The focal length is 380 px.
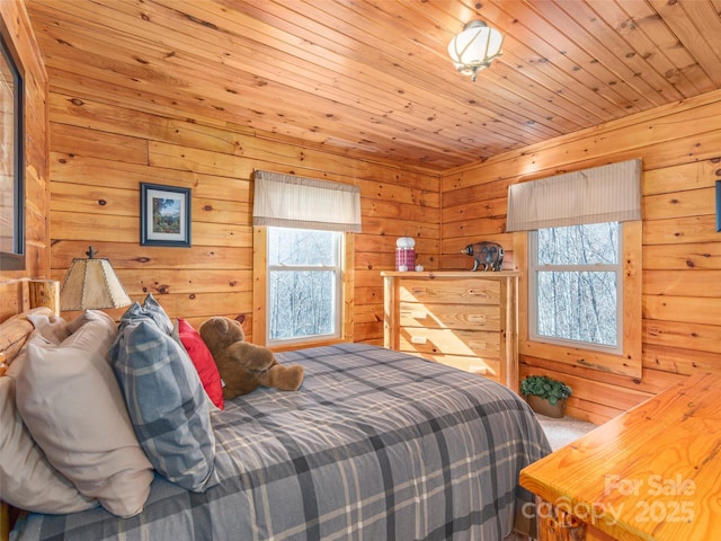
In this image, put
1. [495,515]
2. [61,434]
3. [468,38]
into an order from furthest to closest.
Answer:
[468,38]
[495,515]
[61,434]

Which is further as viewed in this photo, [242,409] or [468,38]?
[468,38]

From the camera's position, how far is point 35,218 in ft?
6.30

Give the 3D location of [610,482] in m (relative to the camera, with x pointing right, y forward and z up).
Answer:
(0.51, 0.78, -0.44)

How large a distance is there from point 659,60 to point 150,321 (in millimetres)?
2696

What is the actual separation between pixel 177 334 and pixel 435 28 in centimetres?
173

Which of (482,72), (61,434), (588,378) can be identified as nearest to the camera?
(61,434)

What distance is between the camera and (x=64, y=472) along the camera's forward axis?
79 centimetres

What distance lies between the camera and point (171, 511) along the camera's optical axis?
2.92 ft

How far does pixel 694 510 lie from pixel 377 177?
333 cm

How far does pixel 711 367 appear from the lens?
237cm

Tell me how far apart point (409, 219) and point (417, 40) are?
2.18 m

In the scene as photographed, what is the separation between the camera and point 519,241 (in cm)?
338

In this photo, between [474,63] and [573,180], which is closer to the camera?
[474,63]

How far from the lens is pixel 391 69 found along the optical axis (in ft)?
6.93

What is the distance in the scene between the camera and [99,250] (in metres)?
2.45

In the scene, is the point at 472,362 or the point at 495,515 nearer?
the point at 495,515

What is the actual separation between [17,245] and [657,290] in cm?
353

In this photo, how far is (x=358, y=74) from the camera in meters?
2.19

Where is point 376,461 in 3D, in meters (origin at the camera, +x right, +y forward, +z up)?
(0.05, 1.17, -0.59)

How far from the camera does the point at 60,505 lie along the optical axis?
81cm

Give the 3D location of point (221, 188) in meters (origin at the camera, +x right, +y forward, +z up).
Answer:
(-1.06, 2.89, 0.62)

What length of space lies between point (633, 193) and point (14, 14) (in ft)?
11.4
